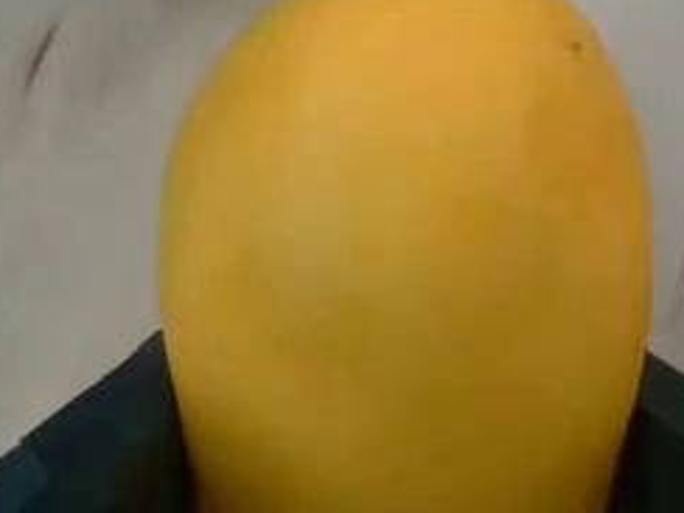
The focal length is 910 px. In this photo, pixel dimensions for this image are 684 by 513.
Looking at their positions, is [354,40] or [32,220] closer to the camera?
[354,40]

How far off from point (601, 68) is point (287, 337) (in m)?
0.038

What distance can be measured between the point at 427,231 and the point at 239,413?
24 mm

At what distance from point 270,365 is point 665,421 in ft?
0.115

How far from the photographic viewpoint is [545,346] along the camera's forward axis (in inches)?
3.05

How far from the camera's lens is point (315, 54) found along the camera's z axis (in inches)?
3.09

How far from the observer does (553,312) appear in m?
0.077

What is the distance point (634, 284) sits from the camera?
83mm

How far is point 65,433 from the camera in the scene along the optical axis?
78mm

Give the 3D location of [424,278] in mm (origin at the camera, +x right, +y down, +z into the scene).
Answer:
(7, 2, 75)

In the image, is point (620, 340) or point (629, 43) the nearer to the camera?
point (620, 340)

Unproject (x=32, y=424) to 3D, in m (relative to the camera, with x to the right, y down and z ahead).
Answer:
(-0.051, 0.027, 0.147)

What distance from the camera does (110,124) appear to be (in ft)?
0.512

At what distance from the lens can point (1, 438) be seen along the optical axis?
0.484ft

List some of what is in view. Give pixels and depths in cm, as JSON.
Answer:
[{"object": "yellow lemon", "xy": [410, 292], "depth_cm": 7.5}]

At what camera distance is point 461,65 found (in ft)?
0.251
